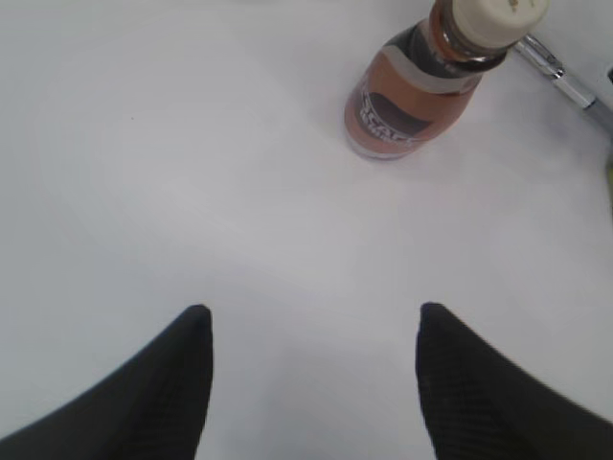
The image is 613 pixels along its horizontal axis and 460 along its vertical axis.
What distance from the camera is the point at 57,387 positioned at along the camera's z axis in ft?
0.909

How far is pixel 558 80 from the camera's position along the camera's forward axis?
1.132 ft

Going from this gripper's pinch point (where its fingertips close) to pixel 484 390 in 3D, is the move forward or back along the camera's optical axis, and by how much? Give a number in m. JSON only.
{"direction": "back", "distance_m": 0.040}

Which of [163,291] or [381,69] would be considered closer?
[381,69]

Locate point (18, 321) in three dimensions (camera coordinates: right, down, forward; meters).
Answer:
(-0.169, 0.062, 0.278)

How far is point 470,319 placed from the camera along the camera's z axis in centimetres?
31.8

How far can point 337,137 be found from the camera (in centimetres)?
31.8

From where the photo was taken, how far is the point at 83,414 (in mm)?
72

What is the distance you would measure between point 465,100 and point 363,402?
193 millimetres

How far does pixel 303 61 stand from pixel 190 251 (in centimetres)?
14.7

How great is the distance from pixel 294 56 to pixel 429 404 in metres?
0.262

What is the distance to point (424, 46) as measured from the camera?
20.4 centimetres

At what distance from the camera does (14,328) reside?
0.278 meters

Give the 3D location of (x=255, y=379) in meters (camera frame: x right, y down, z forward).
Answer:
(-0.032, 0.102, 0.294)

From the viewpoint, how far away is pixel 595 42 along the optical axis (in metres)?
0.354

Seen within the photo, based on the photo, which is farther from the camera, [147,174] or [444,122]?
[147,174]

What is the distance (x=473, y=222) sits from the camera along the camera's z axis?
0.326 m

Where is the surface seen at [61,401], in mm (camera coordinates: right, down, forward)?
(-142, 108, 276)

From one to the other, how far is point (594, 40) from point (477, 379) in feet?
1.194

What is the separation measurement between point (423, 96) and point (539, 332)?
0.199m

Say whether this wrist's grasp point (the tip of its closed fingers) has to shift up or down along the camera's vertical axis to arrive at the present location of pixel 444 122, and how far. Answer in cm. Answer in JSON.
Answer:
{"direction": "up", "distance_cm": 7.9}

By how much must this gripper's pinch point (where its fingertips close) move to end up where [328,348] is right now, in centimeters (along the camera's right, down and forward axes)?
(1.1, 5.4, 18.1)

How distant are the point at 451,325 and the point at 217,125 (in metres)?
0.237

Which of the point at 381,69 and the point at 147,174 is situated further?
the point at 147,174

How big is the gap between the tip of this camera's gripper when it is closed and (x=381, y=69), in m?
0.161
